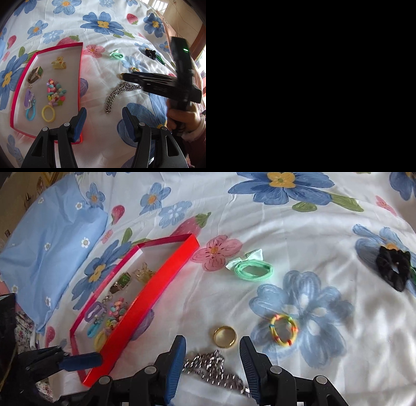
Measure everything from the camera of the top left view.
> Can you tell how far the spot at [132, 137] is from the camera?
6.7 centimeters
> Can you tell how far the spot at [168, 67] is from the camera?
32.4 centimeters
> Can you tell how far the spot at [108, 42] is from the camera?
29.3 centimeters
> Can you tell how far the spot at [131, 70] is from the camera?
23.9 centimeters
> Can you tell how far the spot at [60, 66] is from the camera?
19.0 centimeters
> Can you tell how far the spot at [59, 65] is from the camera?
18.7 centimeters
